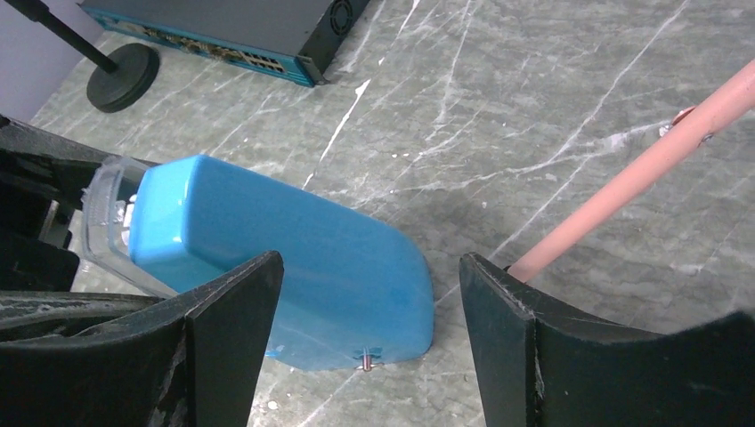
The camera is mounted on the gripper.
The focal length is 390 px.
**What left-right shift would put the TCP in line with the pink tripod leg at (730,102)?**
13.8 cm right, more or less.

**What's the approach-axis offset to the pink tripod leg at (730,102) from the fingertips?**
4.4 cm.

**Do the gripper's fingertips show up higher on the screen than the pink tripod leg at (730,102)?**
No.

